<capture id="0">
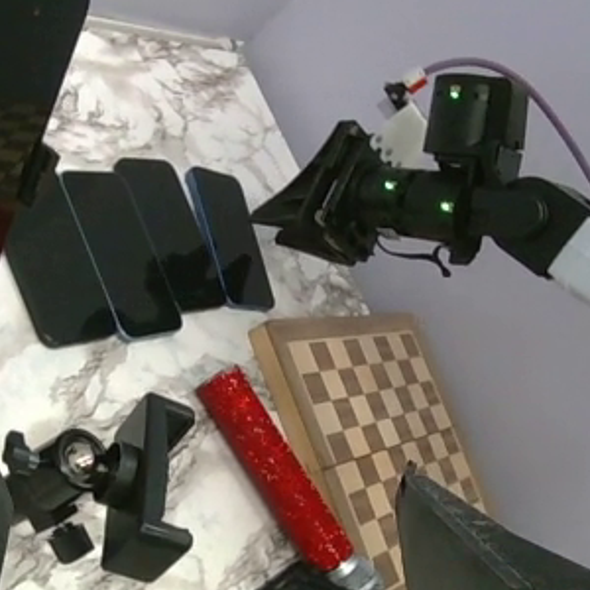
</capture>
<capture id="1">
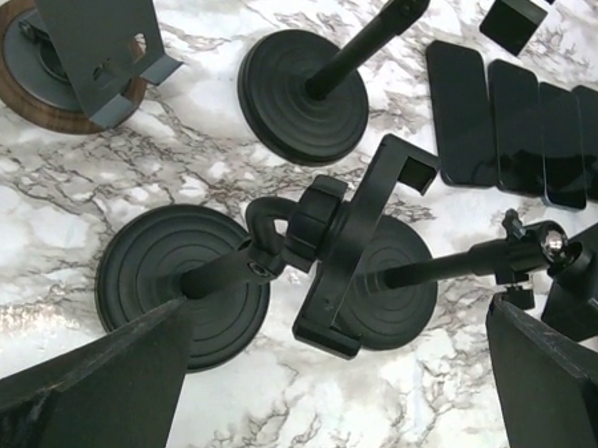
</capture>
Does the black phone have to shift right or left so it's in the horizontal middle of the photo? left
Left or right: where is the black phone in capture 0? left
